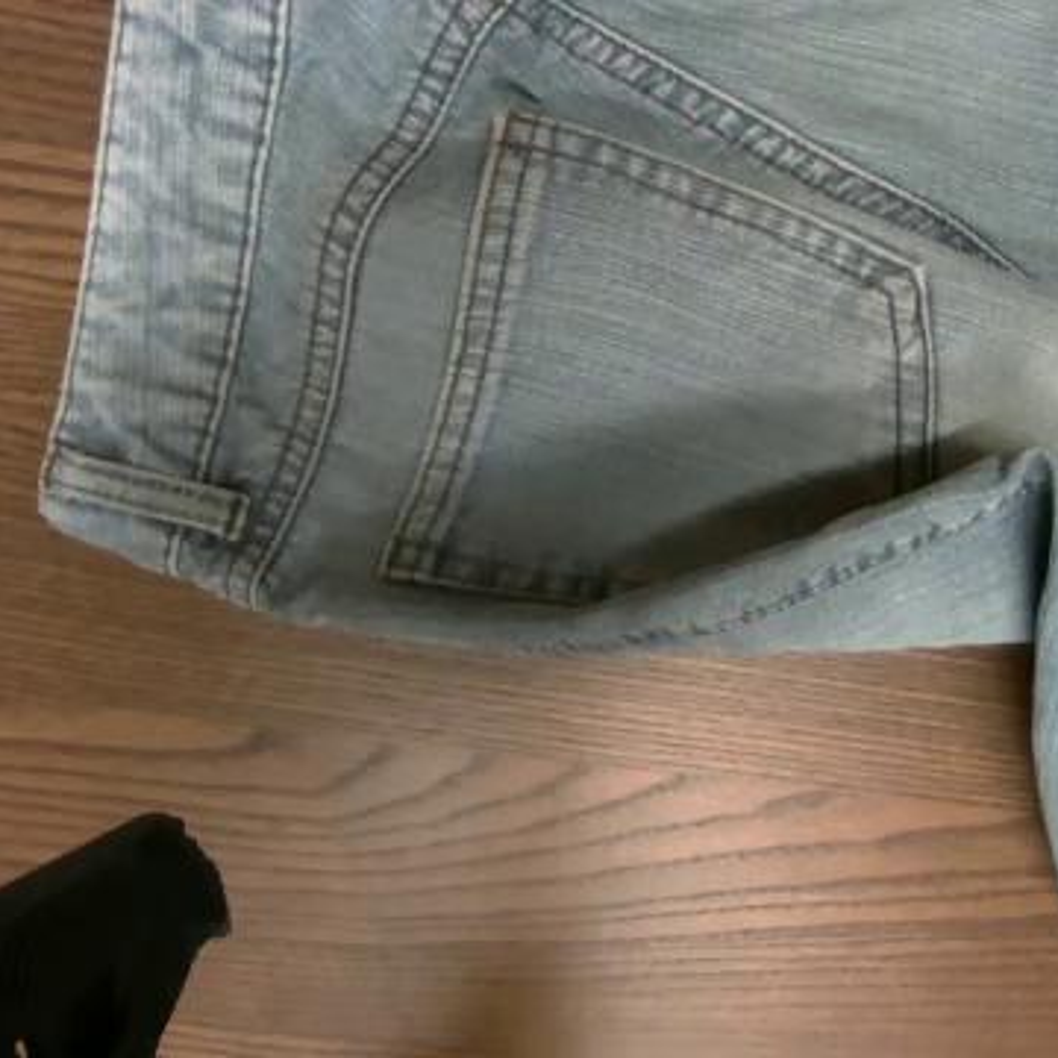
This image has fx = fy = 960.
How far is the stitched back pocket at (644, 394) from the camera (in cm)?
27.4
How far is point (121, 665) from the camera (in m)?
0.29
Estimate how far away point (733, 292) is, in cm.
26.3
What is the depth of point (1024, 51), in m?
0.25
